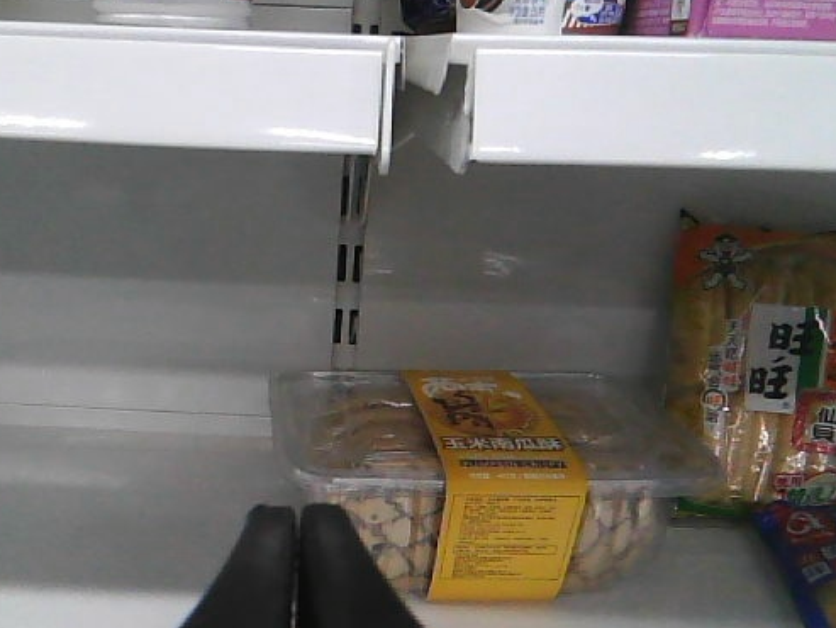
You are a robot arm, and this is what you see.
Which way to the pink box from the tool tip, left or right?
right

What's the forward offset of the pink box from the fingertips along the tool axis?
23.2 cm

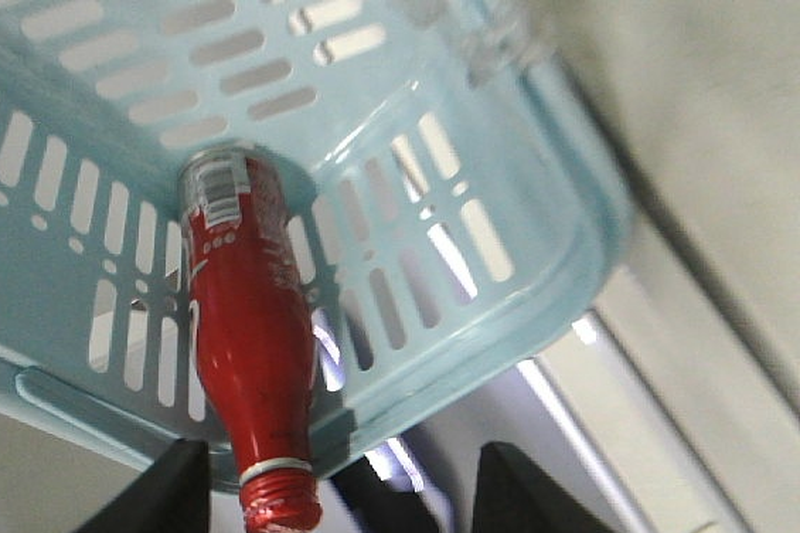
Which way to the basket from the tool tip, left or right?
right

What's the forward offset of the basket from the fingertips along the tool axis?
20.9 cm

